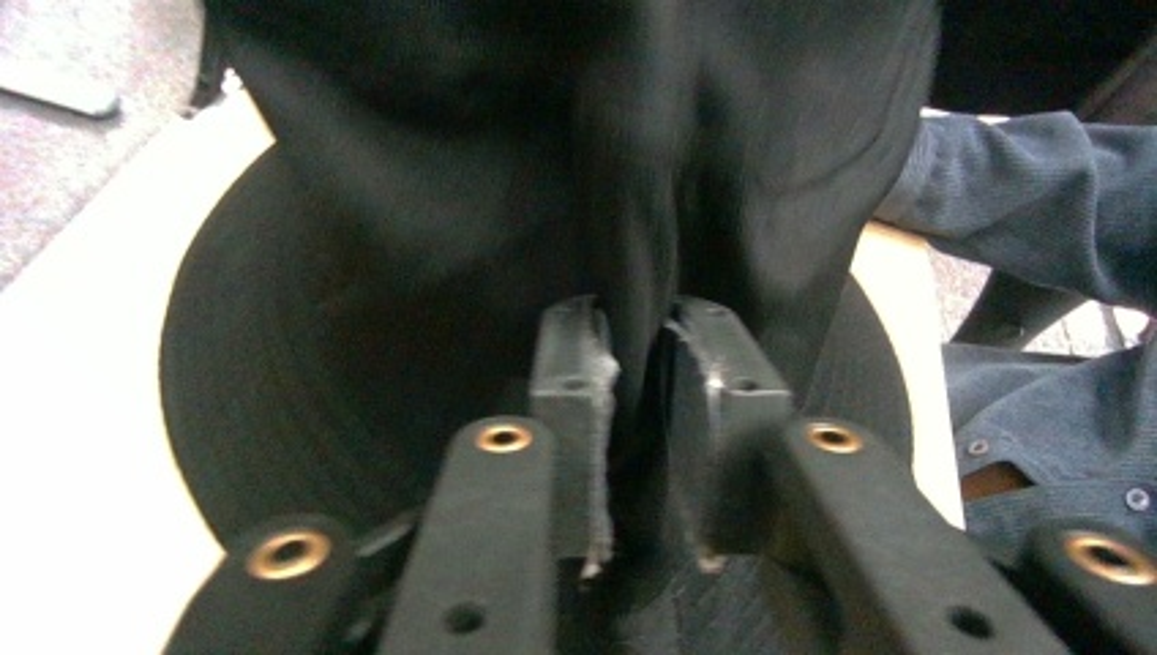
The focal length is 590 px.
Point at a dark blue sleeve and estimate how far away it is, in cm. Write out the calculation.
Position in the image: (1027, 192)
Edge pixels: (1013, 275), (1050, 115)
Size in the image = sqrt((1050 - 1013)^2 + (275 - 115)^2) = 164 px
Physical size ≈ 12.6 cm
Depth = focal length * physical size / size in the image = 590 * 12.6 / 164 = 45.3 cm
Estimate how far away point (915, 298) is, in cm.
46.3
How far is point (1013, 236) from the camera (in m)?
0.472
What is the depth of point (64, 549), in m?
0.293
